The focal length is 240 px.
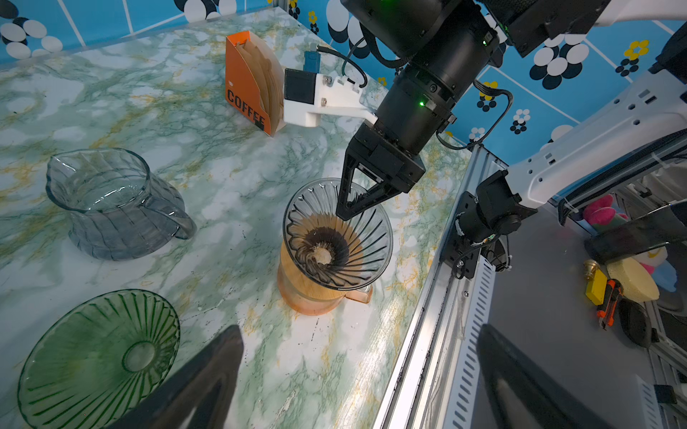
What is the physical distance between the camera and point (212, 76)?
0.490m

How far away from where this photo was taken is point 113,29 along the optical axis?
0.469 meters

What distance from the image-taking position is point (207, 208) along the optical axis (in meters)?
0.359

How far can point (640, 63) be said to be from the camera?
0.473m

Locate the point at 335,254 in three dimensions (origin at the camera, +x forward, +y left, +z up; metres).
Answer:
(0.291, 0.027, -0.063)

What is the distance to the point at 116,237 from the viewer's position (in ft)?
0.850

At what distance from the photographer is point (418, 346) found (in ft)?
1.196

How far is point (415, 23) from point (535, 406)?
0.192 meters

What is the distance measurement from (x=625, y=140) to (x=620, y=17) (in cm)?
18.3

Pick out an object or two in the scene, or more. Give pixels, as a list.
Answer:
- orange carafe (308, 296)
- clear glass pitcher (111, 201)
- clear ribbed glass dripper (371, 241)
- green glass dripper (96, 356)

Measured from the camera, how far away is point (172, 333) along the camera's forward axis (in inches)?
8.87

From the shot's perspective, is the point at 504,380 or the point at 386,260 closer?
the point at 504,380

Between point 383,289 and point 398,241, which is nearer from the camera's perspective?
point 383,289

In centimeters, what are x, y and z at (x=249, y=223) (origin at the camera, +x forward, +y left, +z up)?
(36.9, 16.8, -3.6)

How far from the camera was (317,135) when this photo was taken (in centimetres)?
51.0

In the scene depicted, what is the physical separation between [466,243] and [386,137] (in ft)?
1.163

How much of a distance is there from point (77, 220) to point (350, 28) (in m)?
0.725
